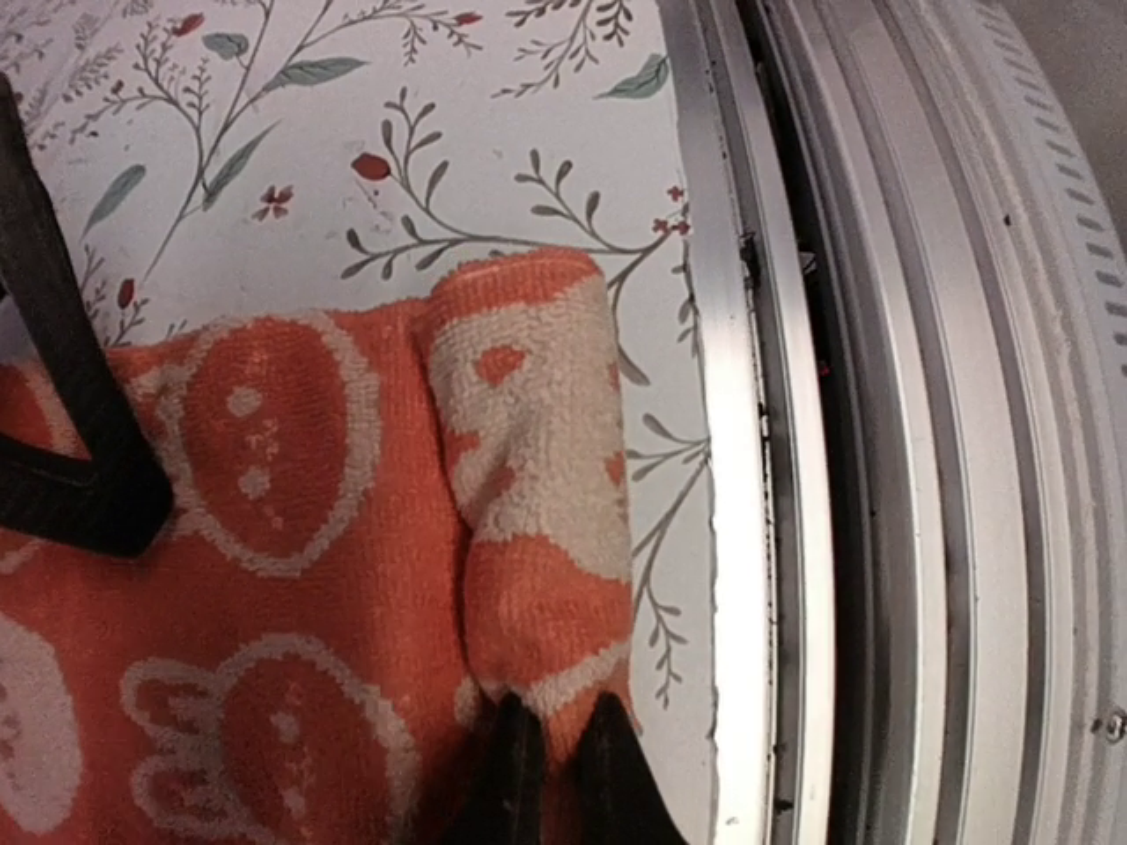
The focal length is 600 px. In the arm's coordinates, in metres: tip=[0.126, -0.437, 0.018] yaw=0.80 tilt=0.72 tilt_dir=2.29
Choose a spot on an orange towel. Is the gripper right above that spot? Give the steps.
Orange towel: pixel (397, 541)
Spot straight below the gripper: (560, 718)
Gap right in the picture ≈ -0.028 m
Gap up in the picture ≈ 0.030 m
Picture right, in the arm's axes = (cos(yaw), sin(yaw)) = (cos(0.80), sin(0.80)) = (0.697, 0.717)
Picture up, in the arm's axes = (-sin(yaw), cos(yaw)) = (-0.717, 0.697)
Move = gap right × picture right + gap up × picture up = -0.028 × (0.697, 0.717) + 0.030 × (-0.717, 0.697) = (-0.041, 0.001) m
Target = tip + move = (0.126, -0.437) + (-0.041, 0.001) = (0.085, -0.436) m
Length of the move = √((-0.041)² + 0.001²) = 0.041 m
Lined up (within 0.02 m)? 0.041 ≥ 0.02, so no
